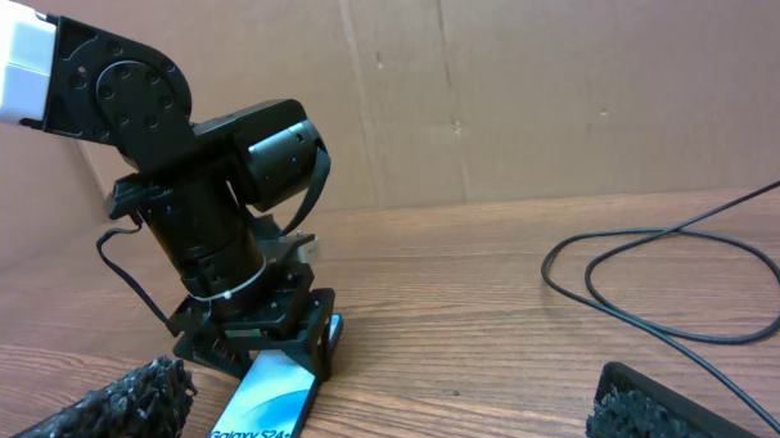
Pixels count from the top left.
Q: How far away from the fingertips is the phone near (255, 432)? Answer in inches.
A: About 10.7 in straight-line.
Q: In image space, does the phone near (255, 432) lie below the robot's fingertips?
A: Yes.
